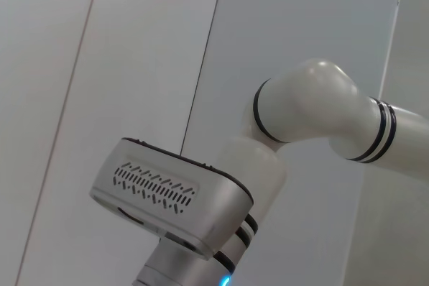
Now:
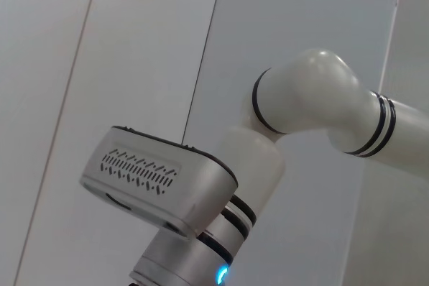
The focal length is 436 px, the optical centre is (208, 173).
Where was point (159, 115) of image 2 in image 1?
[160, 115]
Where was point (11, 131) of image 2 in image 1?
[13, 132]
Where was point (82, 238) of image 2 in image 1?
[83, 239]
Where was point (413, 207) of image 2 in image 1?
[414, 207]
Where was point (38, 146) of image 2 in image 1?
[40, 147]
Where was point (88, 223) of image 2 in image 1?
[89, 224]
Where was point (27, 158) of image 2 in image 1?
[29, 159]
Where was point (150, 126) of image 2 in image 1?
[151, 126]
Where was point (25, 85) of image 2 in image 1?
[27, 87]
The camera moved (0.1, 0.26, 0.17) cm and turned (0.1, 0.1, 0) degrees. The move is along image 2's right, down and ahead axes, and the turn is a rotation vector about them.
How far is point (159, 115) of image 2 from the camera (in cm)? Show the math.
In image 1: (160, 115)
Lens distortion: small
Corrected for the turn = (160, 115) rotated by (-0.1, -0.1, 0) degrees = (159, 116)
Parallax in y = 116 - 115 = 1 px, too small to triangulate
Estimated depth ≈ 86.1 cm
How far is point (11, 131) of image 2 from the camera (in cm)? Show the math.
In image 1: (13, 132)
Lens distortion: small
Corrected for the turn = (13, 132) rotated by (-0.1, -0.1, 0) degrees = (12, 133)
Parallax in y = 133 - 131 = 2 px, too small to triangulate
Estimated depth ≈ 53.6 cm
